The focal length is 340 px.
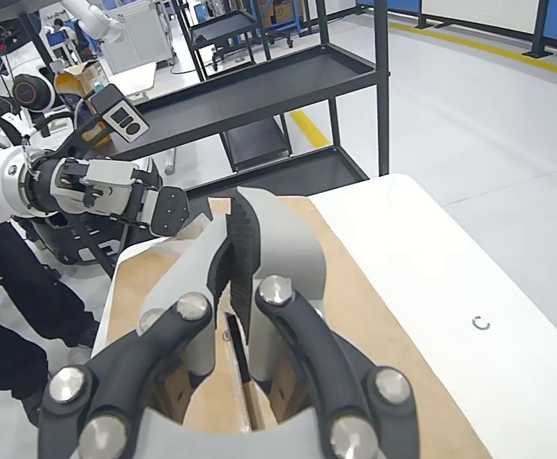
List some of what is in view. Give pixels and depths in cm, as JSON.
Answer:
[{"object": "box", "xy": [367, 330], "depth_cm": 25.7}]

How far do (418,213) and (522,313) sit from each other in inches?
7.84

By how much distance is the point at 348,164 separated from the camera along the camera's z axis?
3.446ft

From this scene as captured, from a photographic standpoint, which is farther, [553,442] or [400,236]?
[400,236]

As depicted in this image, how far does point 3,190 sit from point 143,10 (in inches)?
114.40

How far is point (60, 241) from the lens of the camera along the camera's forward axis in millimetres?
1221

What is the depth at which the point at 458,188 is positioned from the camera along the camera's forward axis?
4.782 feet

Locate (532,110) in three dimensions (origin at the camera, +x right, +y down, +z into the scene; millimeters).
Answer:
(1328, -610, 1795)

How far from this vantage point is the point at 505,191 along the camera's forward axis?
1406 millimetres

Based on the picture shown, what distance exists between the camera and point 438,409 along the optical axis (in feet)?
0.715

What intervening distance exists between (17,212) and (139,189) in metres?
0.131

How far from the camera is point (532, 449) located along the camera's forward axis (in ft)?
1.068

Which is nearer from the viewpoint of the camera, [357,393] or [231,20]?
[357,393]

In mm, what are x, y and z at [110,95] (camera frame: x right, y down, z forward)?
(-177, -135, 321)

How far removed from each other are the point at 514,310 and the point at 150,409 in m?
0.467

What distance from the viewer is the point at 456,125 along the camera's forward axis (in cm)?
181.6

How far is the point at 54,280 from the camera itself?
0.904m

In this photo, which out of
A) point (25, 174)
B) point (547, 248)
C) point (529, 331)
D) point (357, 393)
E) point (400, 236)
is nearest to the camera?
point (357, 393)
